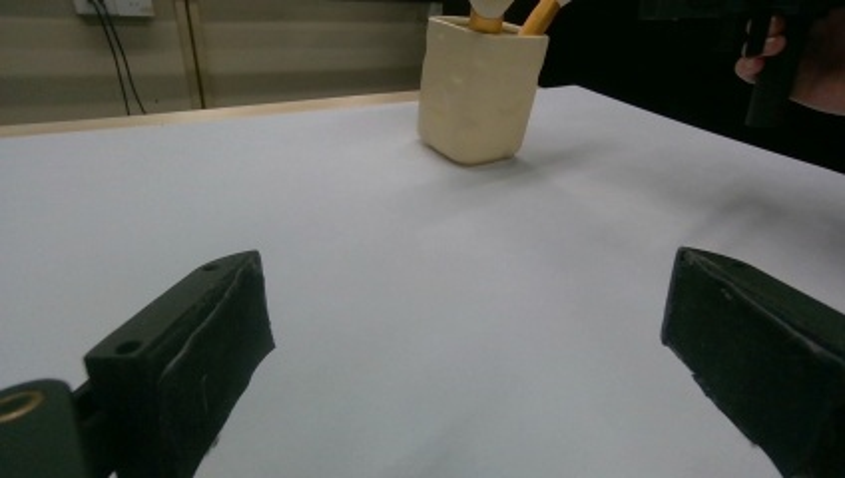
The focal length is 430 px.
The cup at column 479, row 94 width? It's about 9.6 cm across.
